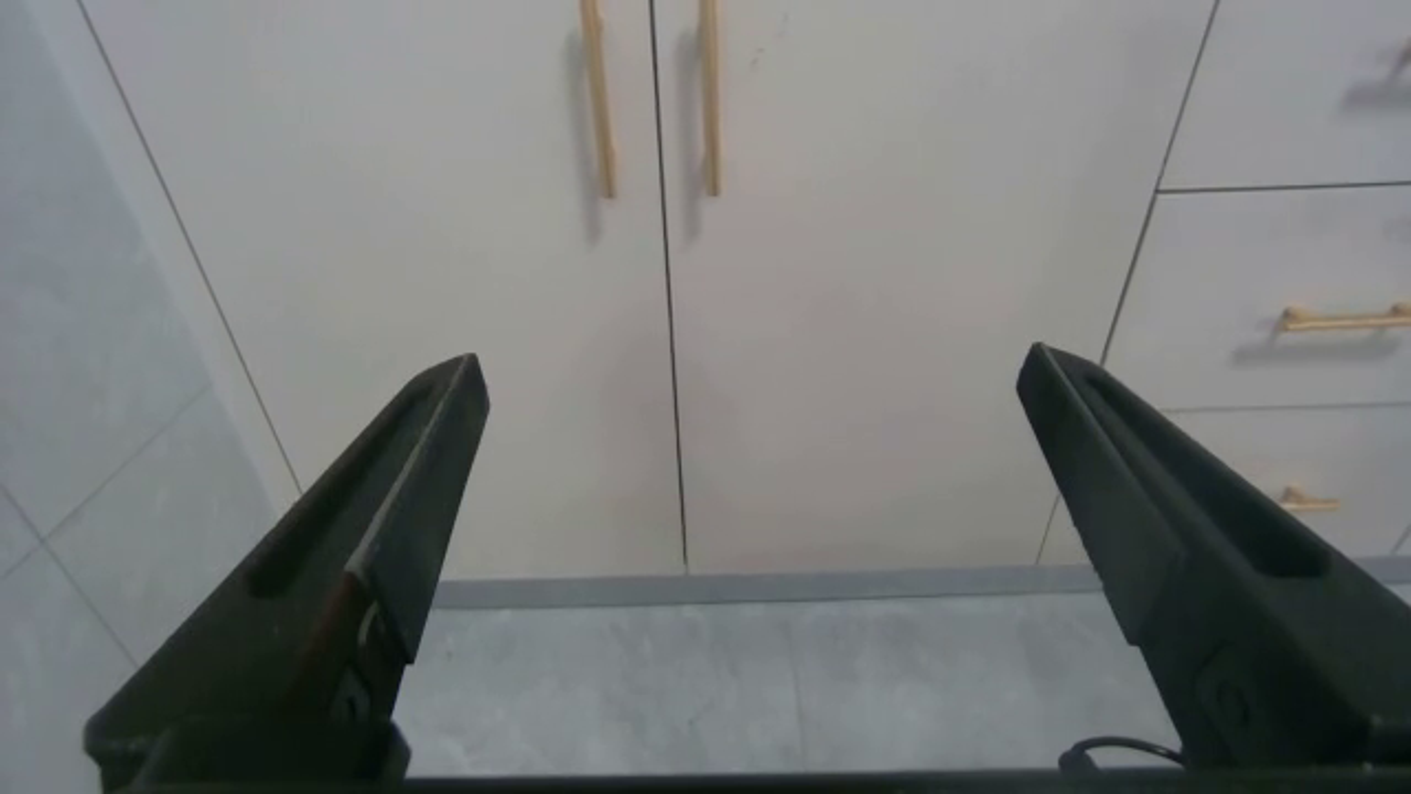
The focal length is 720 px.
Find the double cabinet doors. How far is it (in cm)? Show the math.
Location: (885, 287)
Endpoints: (212, 288), (1121, 288)
Size in pixels = 1121 - 212 = 909 px
Real size ~ 79.0 cm
Depth = focal length * real size / size in pixels = 720 * 79.0 / 909 = 62.6 cm
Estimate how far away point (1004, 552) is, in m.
0.815
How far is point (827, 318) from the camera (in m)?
0.637
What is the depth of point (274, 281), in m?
0.603
